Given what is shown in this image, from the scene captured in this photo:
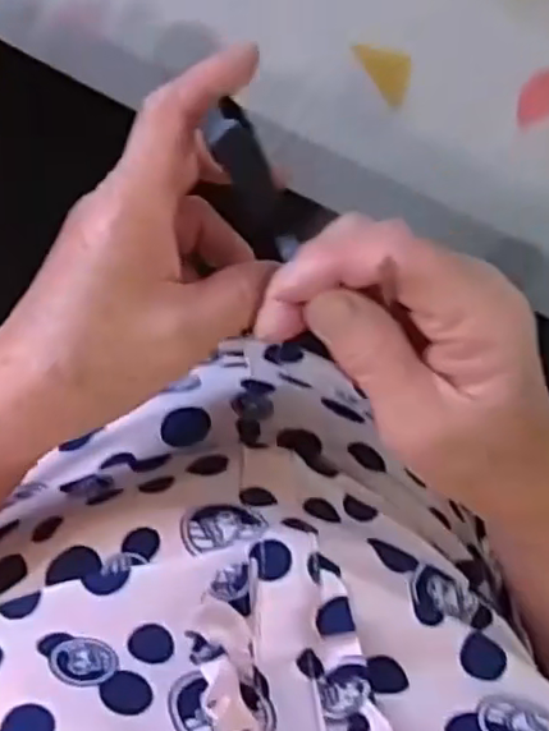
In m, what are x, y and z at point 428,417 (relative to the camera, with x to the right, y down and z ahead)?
(0.047, 0.016, 0.261)

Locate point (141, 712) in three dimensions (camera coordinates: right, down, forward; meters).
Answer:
(-0.040, 0.100, 0.229)

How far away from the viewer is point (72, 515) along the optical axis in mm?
295

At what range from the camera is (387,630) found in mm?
276

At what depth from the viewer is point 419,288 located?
24.8 centimetres

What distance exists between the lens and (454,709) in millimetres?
260

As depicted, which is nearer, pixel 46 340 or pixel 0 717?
pixel 0 717

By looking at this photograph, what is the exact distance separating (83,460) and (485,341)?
179 mm

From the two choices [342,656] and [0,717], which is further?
[342,656]

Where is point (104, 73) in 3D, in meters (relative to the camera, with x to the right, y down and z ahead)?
(-0.075, -0.128, 0.329)

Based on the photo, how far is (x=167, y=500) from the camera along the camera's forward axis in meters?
0.29

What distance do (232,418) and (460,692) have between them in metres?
0.13

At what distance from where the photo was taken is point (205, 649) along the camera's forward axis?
0.25m

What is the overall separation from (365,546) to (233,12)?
231 mm

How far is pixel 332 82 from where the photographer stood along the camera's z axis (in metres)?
0.36

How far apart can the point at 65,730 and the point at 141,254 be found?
0.14 m

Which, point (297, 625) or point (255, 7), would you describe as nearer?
point (297, 625)

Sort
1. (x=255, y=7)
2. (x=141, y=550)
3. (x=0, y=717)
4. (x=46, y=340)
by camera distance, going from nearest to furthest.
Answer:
1. (x=0, y=717)
2. (x=46, y=340)
3. (x=141, y=550)
4. (x=255, y=7)

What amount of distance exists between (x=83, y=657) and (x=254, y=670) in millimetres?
54

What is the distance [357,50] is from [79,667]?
0.919 feet

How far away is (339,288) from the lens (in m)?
0.25

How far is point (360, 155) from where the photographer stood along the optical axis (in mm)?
369

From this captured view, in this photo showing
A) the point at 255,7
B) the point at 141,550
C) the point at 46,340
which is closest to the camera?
the point at 46,340
